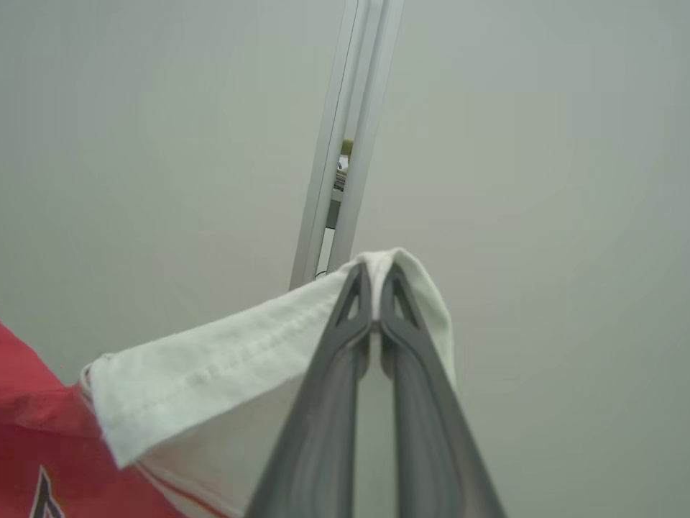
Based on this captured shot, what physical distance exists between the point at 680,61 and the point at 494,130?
304 millimetres

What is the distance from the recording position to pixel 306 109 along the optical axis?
0.555 m

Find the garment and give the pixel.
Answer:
(223, 360)

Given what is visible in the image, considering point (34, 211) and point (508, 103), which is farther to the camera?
point (34, 211)

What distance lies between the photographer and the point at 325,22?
1.775 feet

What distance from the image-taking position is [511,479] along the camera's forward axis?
545 mm

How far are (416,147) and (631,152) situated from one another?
32.8 centimetres

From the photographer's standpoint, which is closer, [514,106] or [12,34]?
[514,106]

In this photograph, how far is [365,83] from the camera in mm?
545

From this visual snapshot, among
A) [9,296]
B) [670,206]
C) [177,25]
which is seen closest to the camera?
[670,206]

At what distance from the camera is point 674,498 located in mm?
499

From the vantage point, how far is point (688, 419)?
1.603ft

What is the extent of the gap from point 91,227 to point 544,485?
85.5 cm

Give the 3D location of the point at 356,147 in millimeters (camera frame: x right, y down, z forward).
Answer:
(19, -176, 553)

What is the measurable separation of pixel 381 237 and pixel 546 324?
0.292 metres

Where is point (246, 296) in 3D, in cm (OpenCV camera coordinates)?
(-15.7, 5.9, 58.6)

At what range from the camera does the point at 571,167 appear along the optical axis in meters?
0.500

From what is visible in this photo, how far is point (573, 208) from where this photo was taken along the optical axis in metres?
0.503
